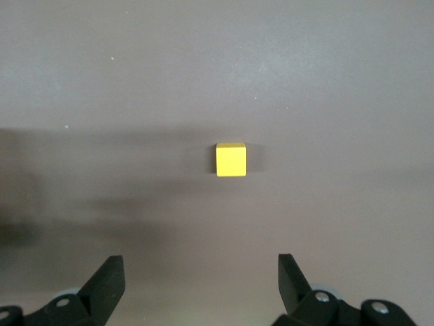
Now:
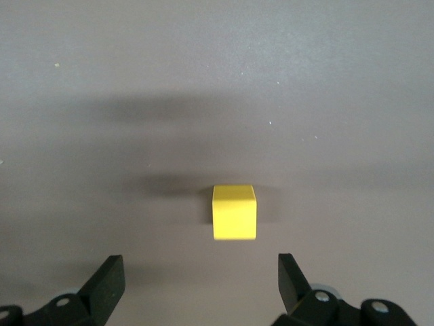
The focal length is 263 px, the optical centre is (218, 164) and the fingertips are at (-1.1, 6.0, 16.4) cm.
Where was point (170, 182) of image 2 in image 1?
[184, 141]
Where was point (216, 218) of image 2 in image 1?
[217, 160]
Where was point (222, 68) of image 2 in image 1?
[222, 60]
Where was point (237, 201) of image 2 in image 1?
[232, 148]
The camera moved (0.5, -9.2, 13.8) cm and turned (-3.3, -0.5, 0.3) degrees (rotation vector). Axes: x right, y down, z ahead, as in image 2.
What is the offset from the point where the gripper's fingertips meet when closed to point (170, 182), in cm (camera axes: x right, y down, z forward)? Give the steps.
In image 1: (184, 141)
Lens distortion: small
Corrected for the turn = (184, 141) rotated by (3.3, 0.5, -0.3) degrees = (186, 126)
Shift in y = 126 - 182 = -56 px
Pixels from centre = 126 - 164 = -38 px
Depth = (focal length * move down - pixels from centre * move ahead) / shift = (263 * (-9.2) - (-38) * 13.8) / (-56) = (-2419.6 - (-524.4)) / (-56) = -1895.2 / (-56) = 33.8 cm
Right of the camera = (x - centre x) * depth / focal length = (170 - 218) * 33.8 / 263 = -6.2 cm
Down from the camera = (y - centre y) * depth / focal length = (182 - 164) * 33.8 / 263 = 2.3 cm
Offset = (right, down, depth) - fingertips = (-6.2, 2.3, 33.8) - (-1.1, 6.0, 16.4) = (-5.1, -3.7, 17.4) cm
Between the fingers? no
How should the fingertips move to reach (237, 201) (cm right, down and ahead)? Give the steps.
In image 1: (232, 148)
Lens distortion: small
Corrected for the turn = (232, 148) rotated by (3.3, 0.5, -0.3) degrees = (234, 133)
Shift in y = 133 - 201 = -68 px
Pixels from centre = 133 - 164 = -31 px
Depth = (focal length * move down - pixels from centre * move ahead) / shift = (263 * (-9.2) - (-31) * 13.8) / (-68) = (-2419.6 - (-427.8)) / (-68) = -1991.8 / (-68) = 29.3 cm
Right of the camera = (x - centre x) * depth / focal length = (237 - 218) * 29.3 / 263 = 2.1 cm
Down from the camera = (y - centre y) * depth / focal length = (201 - 164) * 29.3 / 263 = 4.1 cm
Offset = (right, down, depth) - fingertips = (2.1, 4.1, 29.3) - (-1.1, 6.0, 16.4) = (3.2, -1.9, 12.9) cm
Between the fingers? no
